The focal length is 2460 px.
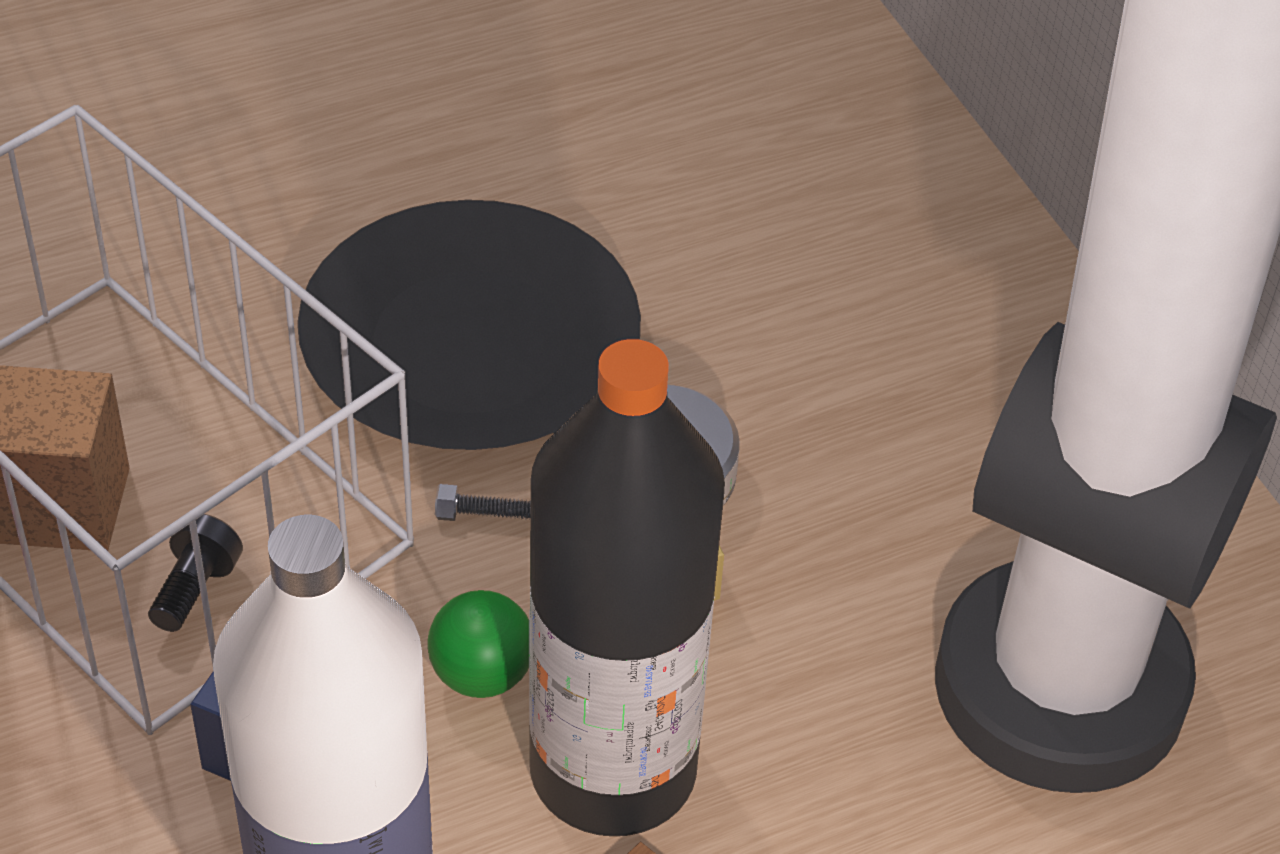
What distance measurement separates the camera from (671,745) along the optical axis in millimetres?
1213

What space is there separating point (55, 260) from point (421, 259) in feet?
0.738

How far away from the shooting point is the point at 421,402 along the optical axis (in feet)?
4.732

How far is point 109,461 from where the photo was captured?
1.354m

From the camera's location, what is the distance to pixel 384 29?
166.5cm

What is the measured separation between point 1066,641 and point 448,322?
1.468ft

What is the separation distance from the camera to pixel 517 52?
1655 millimetres

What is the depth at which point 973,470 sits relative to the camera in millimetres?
1429

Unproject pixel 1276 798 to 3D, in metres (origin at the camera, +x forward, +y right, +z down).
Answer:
(1.290, 0.333, 0.195)

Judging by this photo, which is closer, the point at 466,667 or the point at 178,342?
the point at 466,667

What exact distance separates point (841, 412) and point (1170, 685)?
0.270 metres

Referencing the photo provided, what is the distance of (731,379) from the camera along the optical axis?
1469mm

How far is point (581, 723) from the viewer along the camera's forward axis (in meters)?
1.189

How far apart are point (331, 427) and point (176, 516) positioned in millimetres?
181

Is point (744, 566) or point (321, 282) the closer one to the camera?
point (744, 566)

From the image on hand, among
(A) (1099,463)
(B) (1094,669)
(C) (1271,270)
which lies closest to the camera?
(A) (1099,463)

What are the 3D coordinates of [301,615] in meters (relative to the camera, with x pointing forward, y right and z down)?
(0.993, -0.137, 0.076)
